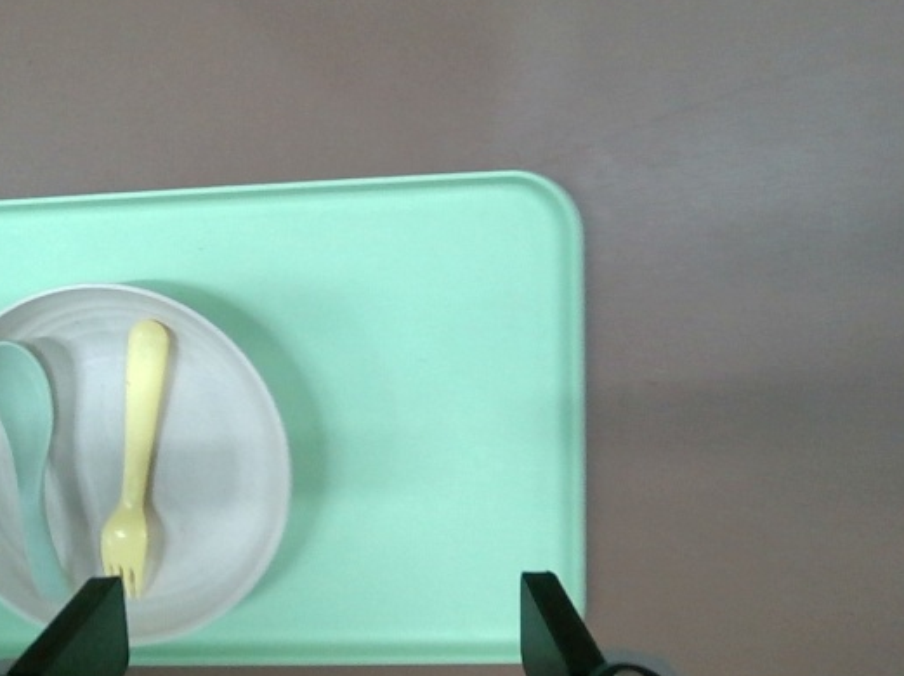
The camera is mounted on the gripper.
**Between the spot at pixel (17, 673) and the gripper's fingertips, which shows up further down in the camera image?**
The spot at pixel (17, 673).

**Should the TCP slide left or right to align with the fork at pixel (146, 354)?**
left

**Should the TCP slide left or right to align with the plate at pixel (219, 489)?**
left

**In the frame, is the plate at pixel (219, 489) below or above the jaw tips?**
Above.

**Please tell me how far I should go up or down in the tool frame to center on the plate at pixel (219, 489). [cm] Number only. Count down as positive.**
4.7

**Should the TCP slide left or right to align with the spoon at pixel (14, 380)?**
left

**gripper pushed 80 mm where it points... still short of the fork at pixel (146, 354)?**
Yes.

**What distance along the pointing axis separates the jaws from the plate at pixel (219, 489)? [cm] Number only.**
20.5

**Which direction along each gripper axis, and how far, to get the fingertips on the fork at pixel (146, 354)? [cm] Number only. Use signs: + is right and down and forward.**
(-10.4, -3.0, 19.5)

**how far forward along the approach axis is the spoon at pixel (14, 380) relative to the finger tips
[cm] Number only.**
19.5

